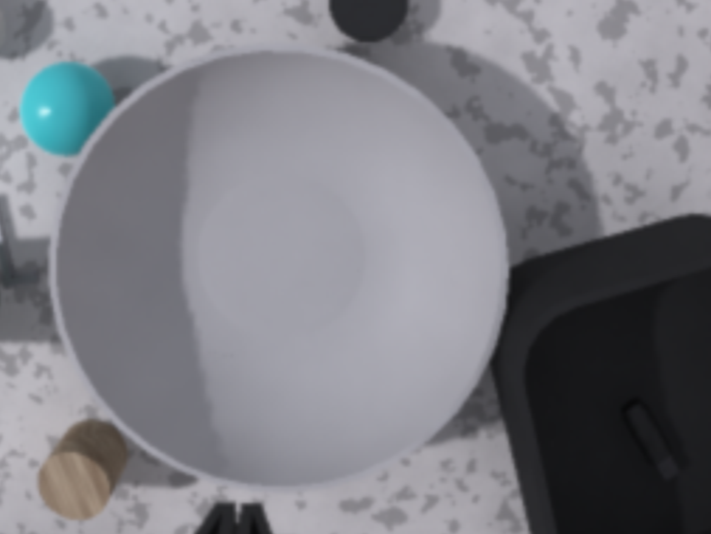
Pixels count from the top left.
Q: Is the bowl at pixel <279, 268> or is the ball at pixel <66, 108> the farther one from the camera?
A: The bowl is further away.
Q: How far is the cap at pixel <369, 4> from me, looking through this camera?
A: Its depth is about 350 mm.
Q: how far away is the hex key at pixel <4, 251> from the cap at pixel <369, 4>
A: Best guess: 192 mm.
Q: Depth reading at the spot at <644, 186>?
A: The spot at <644, 186> sits about 383 mm away.
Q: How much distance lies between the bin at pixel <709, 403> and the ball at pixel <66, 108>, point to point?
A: approx 320 mm
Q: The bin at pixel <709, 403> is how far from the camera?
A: About 402 mm.
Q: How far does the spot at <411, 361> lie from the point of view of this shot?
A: 376 mm.
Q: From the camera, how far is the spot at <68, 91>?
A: That's 331 mm.
